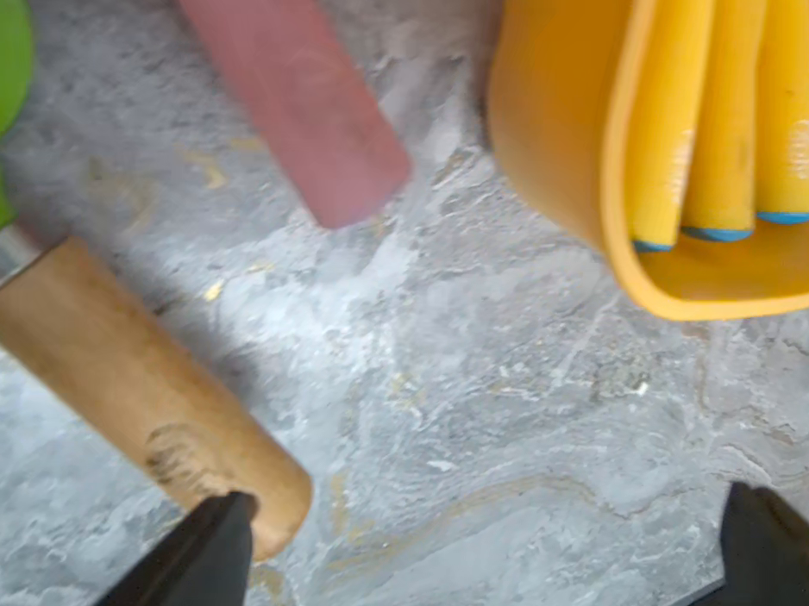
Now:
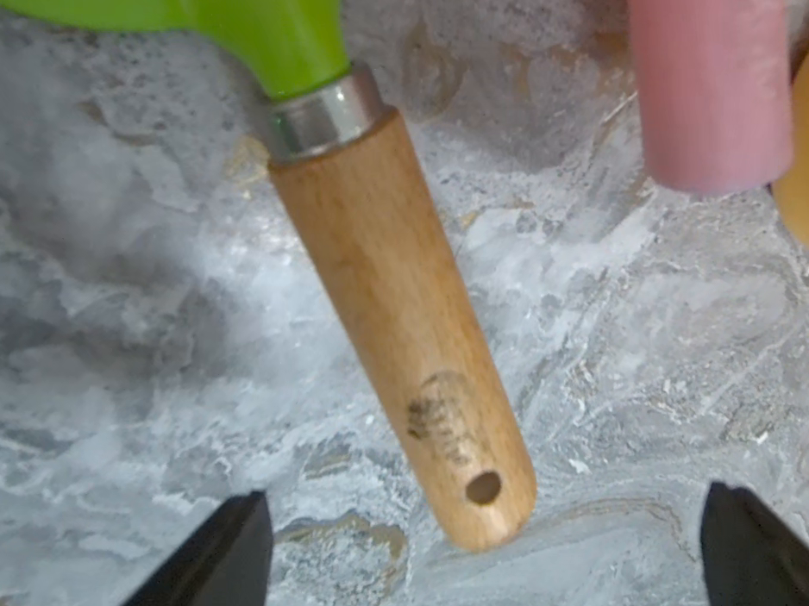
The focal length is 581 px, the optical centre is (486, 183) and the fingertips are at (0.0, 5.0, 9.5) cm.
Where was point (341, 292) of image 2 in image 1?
[53, 390]
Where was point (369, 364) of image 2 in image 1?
[108, 438]
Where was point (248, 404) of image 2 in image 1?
[61, 498]
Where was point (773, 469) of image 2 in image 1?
[672, 413]
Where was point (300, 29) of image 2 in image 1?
out of view
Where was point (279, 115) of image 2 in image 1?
out of view
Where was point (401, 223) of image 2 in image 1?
[80, 324]
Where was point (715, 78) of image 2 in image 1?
[299, 143]
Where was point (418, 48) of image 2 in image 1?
[99, 179]
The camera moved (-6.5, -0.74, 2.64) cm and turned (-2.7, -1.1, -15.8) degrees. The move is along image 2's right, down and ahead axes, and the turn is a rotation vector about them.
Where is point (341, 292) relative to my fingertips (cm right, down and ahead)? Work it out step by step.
In image 1: (53, 390)
Lens distortion: small
Corrected for the turn = (53, 390) rotated by (2.7, 1.1, 15.8) degrees = (39, 237)
Shift in x = 39 - 341 = -302 px
Pixels from centre = 39 - 486 = -447 px
Depth = (focal length * move right - pixels from centre * move ahead) / shift = (581 * (-6.5) - (-447) * 2.64) / (-302) = (-3776.5 - (-1180.08)) / (-302) = -2596.42 / (-302) = 8.6 cm
Right of the camera = (x - centre x) * depth / focal length = (341 - 486) * 8.6 / 581 = -2.1 cm
Down from the camera = (y - centre y) * depth / focal length = (292 - 183) * 8.6 / 581 = 1.6 cm
Offset = (right, down, depth) - fingertips = (-2.1, 1.6, 8.6) - (0.0, 5.0, 9.5) = (-2.1, -3.4, -0.9) cm
Would closing now pinch that exact spot? no
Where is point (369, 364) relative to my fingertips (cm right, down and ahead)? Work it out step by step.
In image 1: (108, 438)
Lens distortion: small
Corrected for the turn = (108, 438) rotated by (2.7, 1.1, 15.8) degrees = (79, 296)
Shift in x = 79 - 369 = -290 px
Pixels from centre = 79 - 486 = -407 px
Depth = (focal length * move right - pixels from centre * move ahead) / shift = (581 * (-6.5) - (-407) * 2.64) / (-290) = (-3776.5 - (-1074.48)) / (-290) = -2702.02 / (-290) = 9.3 cm
Right of the camera ~ -1.9 cm
Down from the camera ~ 2.7 cm
Offset = (right, down, depth) - fingertips = (-1.9, 2.7, 9.3) - (0.0, 5.0, 9.5) = (-1.9, -2.3, -0.2) cm
Would closing now pinch that exact spot? no
